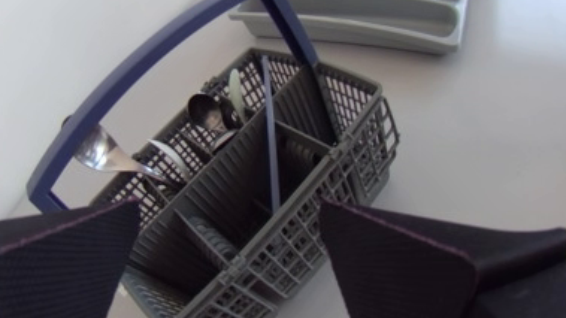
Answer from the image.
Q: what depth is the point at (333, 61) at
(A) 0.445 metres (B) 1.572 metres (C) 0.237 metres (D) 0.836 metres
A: (A) 0.445 metres
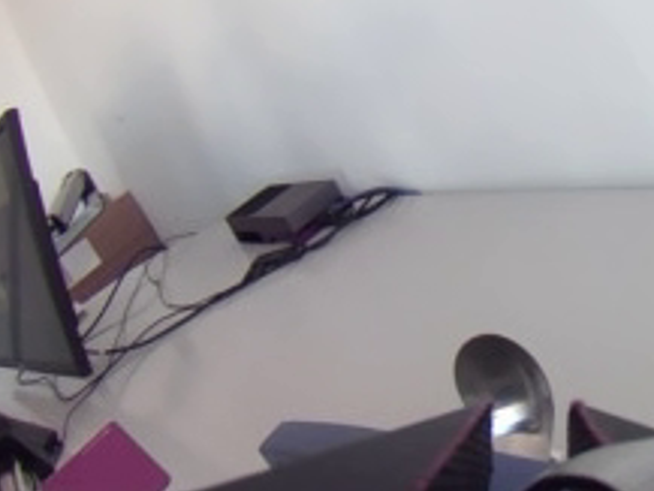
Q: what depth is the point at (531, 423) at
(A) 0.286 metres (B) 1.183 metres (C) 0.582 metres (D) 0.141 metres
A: (A) 0.286 metres
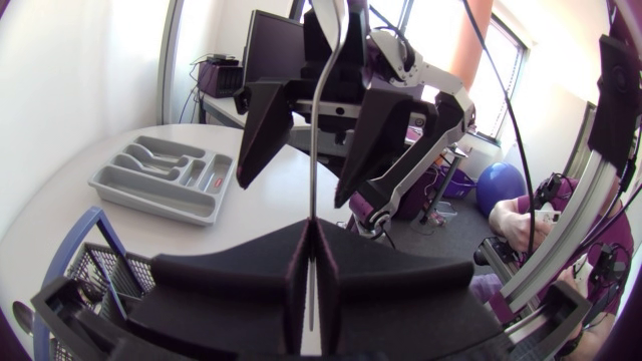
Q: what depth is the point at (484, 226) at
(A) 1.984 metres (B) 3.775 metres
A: (A) 1.984 metres
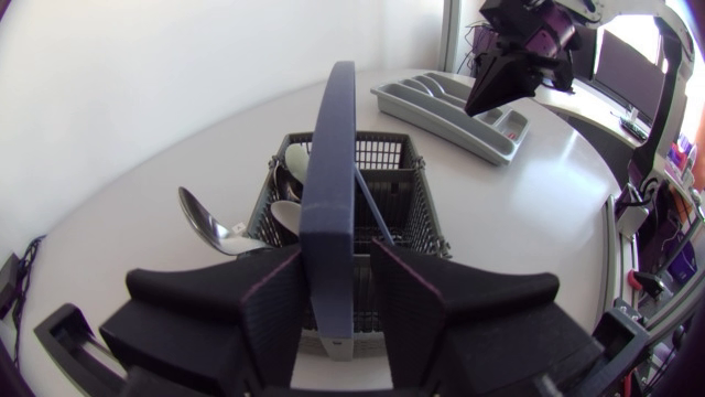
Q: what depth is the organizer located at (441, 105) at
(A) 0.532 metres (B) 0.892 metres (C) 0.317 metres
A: (A) 0.532 metres
